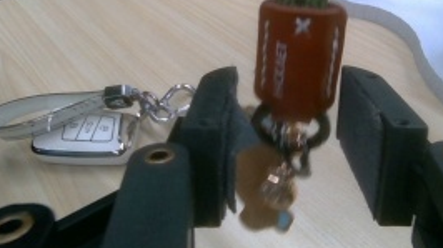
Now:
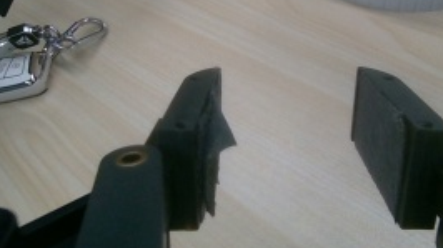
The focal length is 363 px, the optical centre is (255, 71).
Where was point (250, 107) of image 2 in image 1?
[369, 240]
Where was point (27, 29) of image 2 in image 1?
[124, 90]
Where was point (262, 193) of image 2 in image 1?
out of view
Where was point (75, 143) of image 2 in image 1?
hidden
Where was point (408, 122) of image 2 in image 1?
on the gripper
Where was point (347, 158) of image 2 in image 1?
out of view
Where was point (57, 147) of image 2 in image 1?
hidden
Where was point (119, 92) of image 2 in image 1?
hidden
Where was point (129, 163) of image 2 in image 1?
on the gripper
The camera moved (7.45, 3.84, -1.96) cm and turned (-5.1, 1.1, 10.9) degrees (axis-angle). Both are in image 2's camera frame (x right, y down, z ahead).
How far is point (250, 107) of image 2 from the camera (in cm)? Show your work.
In image 1: (369, 240)
Lens distortion: small
With the camera's turn undone = (369, 240) rotated by (5.1, -1.1, -10.9) degrees = (383, 179)
Disparity in x = 383 - 250 = 133 px
Pixels from centre = 383 - 255 = 128 px
Depth = (focal length · move right - pixels from centre · move ahead) / disparity = (363 · 7.45 - 128 · (-1.96)) / 133 = (2704.35 - (-250.88)) / 133 = 2955.23 / 133 = 22.2 cm
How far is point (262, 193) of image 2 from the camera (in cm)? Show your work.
In image 1: out of view, so can't triangulate
Depth by eye ≈ 18.6 cm
